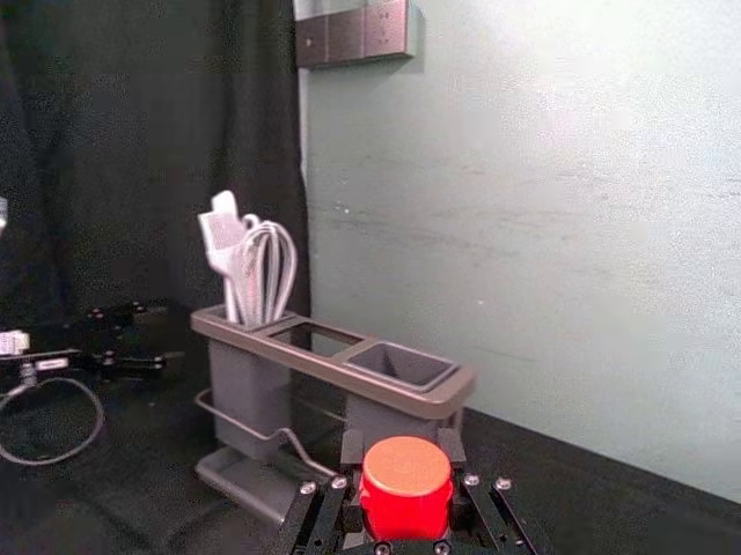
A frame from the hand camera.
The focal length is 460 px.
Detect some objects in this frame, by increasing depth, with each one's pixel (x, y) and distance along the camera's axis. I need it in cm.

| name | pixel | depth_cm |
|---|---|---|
| gray utensil holder | [391, 389] | 27.4 |
| black curtain | [122, 120] | 78.4 |
| metal wall socket panel | [390, 29] | 78.7 |

